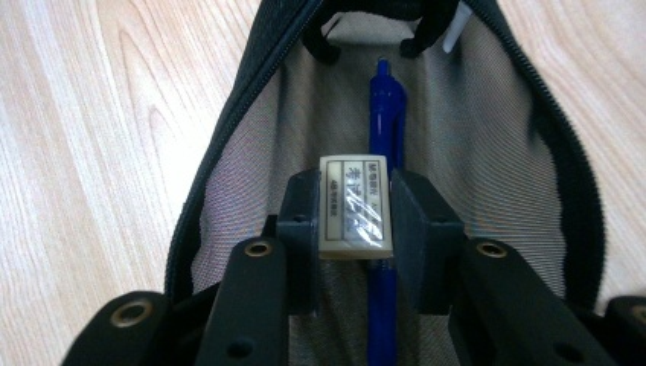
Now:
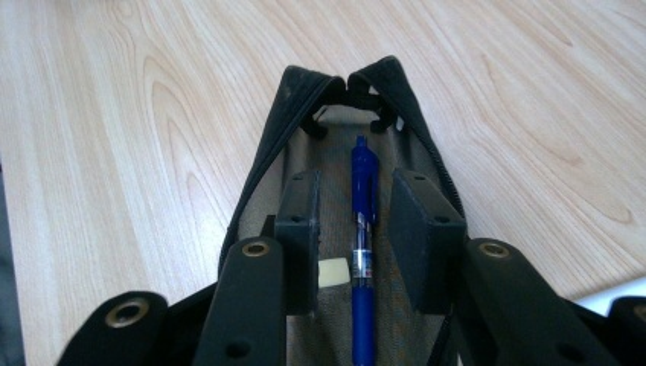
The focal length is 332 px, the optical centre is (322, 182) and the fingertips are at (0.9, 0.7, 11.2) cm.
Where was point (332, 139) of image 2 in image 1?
[347, 64]
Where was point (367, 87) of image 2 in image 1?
out of view
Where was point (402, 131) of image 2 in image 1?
[453, 52]
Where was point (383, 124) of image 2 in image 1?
[418, 44]
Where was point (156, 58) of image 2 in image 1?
out of view
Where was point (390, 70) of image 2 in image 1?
out of view
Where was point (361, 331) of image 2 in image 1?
[382, 325]
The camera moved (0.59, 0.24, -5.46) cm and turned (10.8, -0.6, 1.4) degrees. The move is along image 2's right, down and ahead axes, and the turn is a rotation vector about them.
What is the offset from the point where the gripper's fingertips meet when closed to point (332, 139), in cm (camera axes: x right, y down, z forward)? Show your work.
Match in image 1: (347, 64)
Lens distortion: small
Without the rotation = (347, 64) rotated by (-10.8, 0.6, -1.4) degrees = (347, 130)
Disparity in x = 347 - 332 = 15 px
Pixels from centre = 347 - 322 = 25 px
Depth = (focal length * move right - pixels from centre * move ahead) / disparity = (332 * 0.59 - 25 * (-5.46)) / 15 = (195.88 - (-136.5)) / 15 = 332.38 / 15 = 22.2 cm
Right of the camera = (x - centre x) * depth / focal length = (332 - 322) * 22.2 / 332 = 0.7 cm
Down from the camera = (y - centre y) * depth / focal length = (139 - 182) * 22.2 / 332 = -2.9 cm
Offset = (right, down, depth) - fingertips = (0.7, -2.9, 22.2) - (0.9, 0.7, 11.2) = (-0.2, -3.6, 11.0) cm
Is that point where the fingertips would close? no
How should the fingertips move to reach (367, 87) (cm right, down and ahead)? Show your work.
Match in image 1: out of view, so can't triangulate
Estimated depth ≈ 18.7 cm
Right of the camera = (x - centre x) * depth / focal length = (367 - 322) * 18.7 / 332 = 2.5 cm
Down from the camera = (y - centre y) * depth / focal length = (87 - 182) * 18.7 / 332 = -5.4 cm
Offset = (right, down, depth) - fingertips = (2.5, -5.4, 18.7) - (0.9, 0.7, 11.2) = (1.6, -6.1, 7.5) cm
Is that point where the fingertips would close? no
